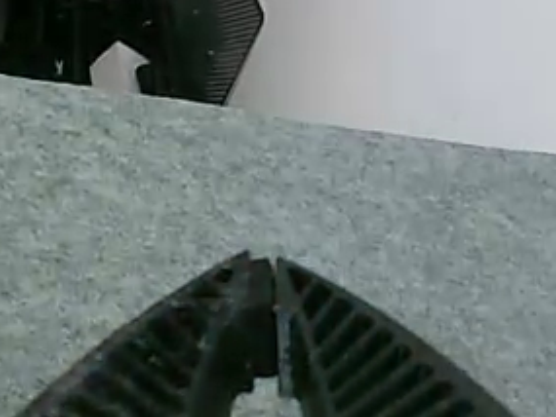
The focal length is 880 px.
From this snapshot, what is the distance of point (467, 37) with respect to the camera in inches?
27.77

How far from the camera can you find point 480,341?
40.7 cm

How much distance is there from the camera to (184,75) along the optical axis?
4.259 ft

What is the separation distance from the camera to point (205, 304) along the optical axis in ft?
0.398

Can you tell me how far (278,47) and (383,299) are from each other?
2.210 ft

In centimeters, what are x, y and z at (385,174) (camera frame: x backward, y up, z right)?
(-46.5, 1.8, 5.7)

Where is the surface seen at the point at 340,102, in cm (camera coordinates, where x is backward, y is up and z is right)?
(-88.7, 10.7, 6.3)

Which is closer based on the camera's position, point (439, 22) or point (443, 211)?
point (443, 211)

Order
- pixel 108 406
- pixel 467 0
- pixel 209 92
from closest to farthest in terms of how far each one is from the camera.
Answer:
pixel 108 406 < pixel 467 0 < pixel 209 92

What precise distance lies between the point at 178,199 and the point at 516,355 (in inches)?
6.73

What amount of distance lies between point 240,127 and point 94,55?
0.976 meters

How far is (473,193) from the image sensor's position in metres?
0.478

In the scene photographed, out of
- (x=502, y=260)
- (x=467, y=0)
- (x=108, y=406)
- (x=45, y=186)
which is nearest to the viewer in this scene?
(x=108, y=406)

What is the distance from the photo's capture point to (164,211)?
0.396 metres

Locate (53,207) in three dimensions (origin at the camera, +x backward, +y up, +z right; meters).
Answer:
(-0.378, 0.001, -0.093)

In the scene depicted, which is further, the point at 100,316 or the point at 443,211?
the point at 443,211

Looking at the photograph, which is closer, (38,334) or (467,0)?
(38,334)

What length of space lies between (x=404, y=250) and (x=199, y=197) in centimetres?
10.3

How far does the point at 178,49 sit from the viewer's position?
1328 mm

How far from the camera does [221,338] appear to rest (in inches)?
4.50

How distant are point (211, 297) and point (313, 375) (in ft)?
0.069

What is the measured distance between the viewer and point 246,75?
111.6 centimetres
